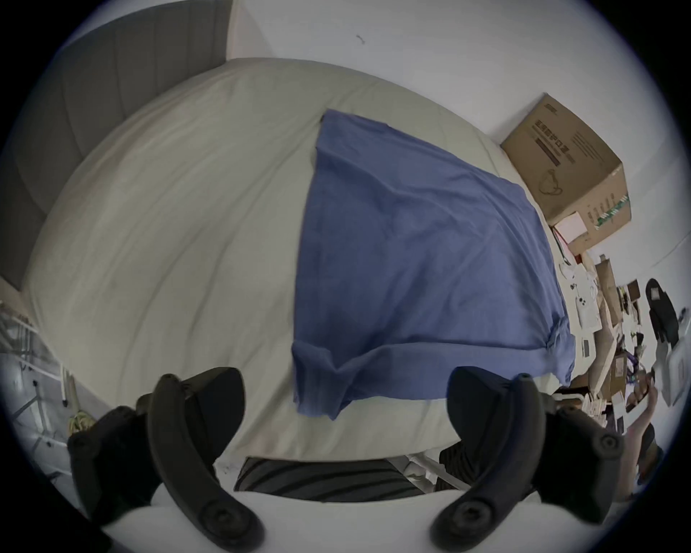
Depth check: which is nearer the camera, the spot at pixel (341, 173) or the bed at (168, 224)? Should be the bed at (168, 224).
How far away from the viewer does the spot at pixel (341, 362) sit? Somewhere near 15.5 cm.
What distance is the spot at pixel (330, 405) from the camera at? The depth is 13.6 cm.
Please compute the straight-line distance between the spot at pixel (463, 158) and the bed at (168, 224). approx 59.4 cm
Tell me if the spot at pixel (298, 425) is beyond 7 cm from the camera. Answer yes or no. yes
